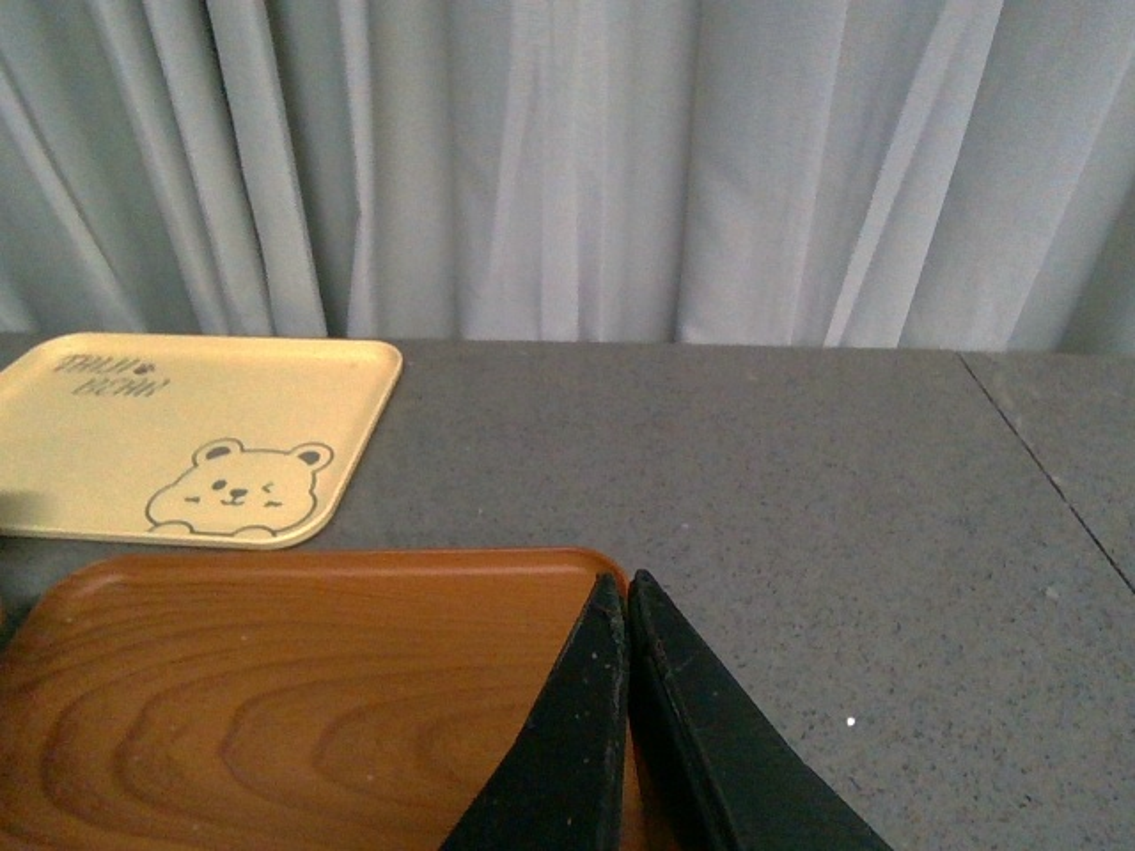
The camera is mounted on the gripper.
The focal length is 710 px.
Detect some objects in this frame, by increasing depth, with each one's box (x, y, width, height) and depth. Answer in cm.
- brown wooden tray: [0, 550, 619, 301]; 32.9 cm
- yellow bear cutting board: [0, 333, 401, 215]; 49.2 cm
- white curtain: [0, 0, 1135, 351]; 49.9 cm

